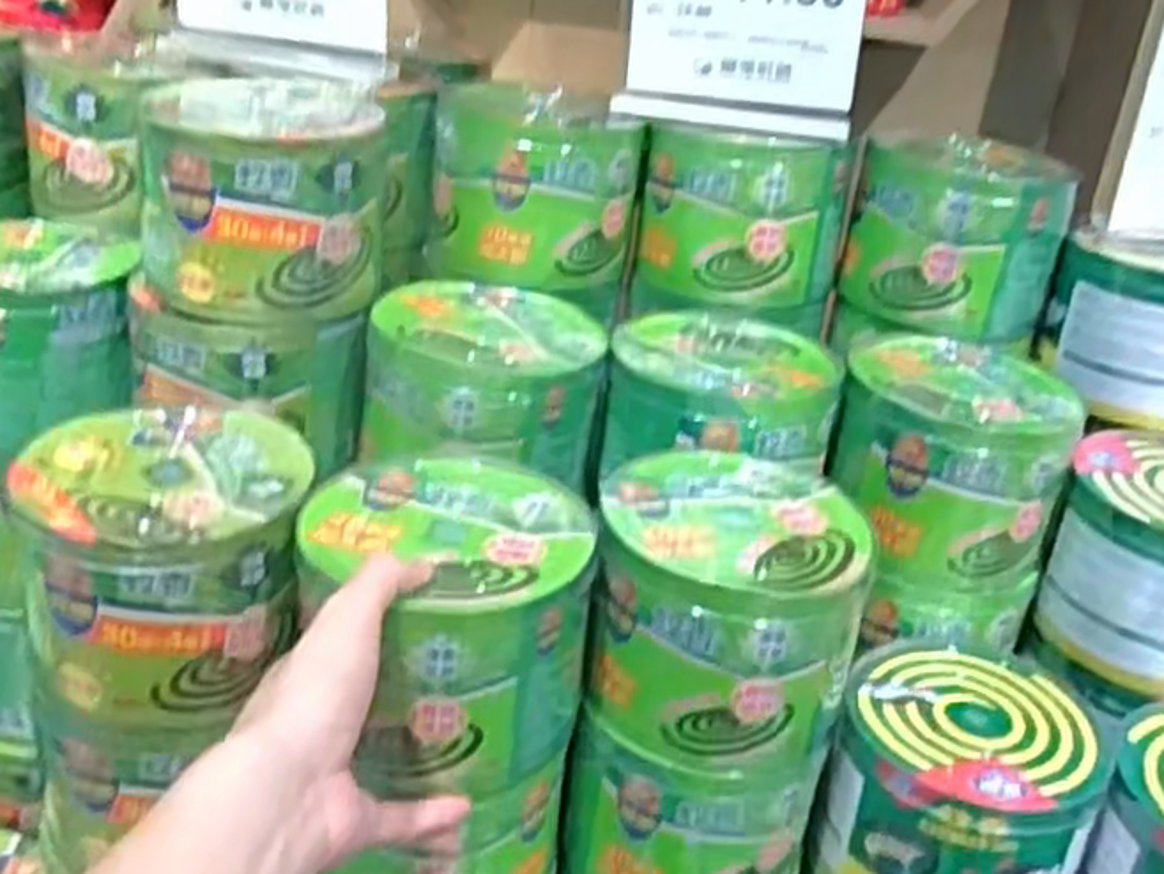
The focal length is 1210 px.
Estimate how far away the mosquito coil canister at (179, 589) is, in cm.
58.5
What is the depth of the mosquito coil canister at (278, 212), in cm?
70.1
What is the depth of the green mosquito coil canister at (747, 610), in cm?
60.8
